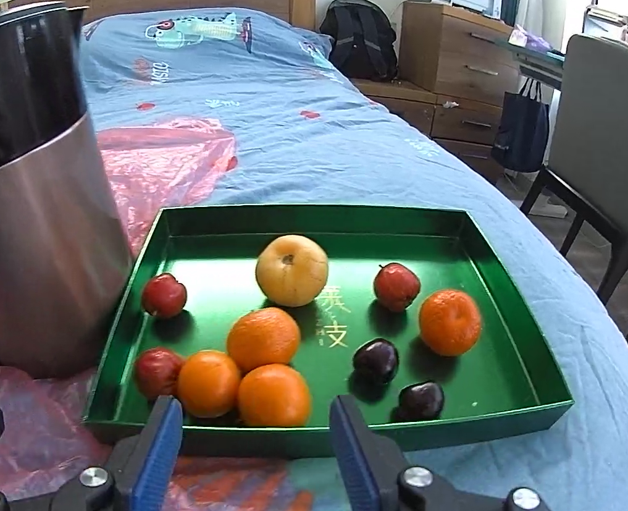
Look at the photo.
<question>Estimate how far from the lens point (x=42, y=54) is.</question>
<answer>13.6 centimetres</answer>
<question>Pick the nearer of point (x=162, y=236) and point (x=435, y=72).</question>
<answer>Point (x=162, y=236)</answer>
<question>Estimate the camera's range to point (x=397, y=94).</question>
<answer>151.3 centimetres</answer>
